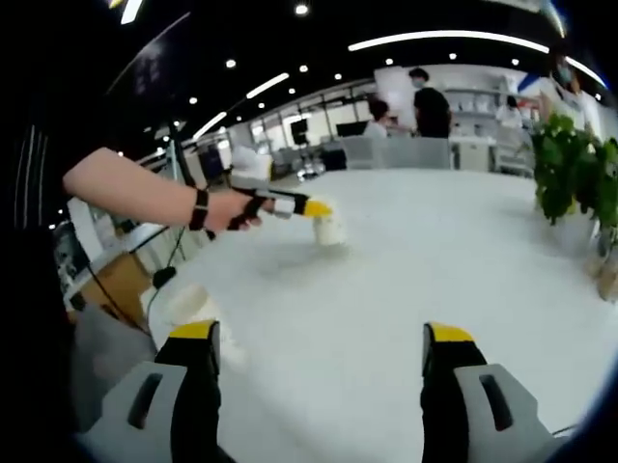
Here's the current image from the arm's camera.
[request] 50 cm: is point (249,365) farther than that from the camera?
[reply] No.
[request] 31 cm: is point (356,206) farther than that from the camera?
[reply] Yes.
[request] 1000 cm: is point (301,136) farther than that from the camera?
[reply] No.
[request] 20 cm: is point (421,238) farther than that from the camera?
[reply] Yes.
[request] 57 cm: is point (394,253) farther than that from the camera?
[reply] No.
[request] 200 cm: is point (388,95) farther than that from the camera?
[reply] Yes.
